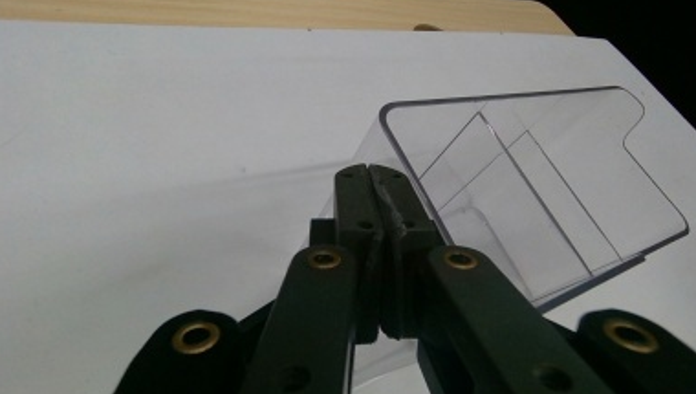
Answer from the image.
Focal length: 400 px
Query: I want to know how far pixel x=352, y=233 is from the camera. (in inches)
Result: 3.3 inches or so.
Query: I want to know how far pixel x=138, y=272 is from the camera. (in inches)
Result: 6.2 inches or so.
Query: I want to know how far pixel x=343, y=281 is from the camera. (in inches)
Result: 2.7 inches or so.
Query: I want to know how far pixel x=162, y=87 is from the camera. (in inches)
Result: 8.3 inches or so.
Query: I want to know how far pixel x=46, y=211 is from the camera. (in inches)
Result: 6.2 inches or so.
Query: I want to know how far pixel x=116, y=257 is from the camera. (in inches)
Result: 6.2 inches or so.
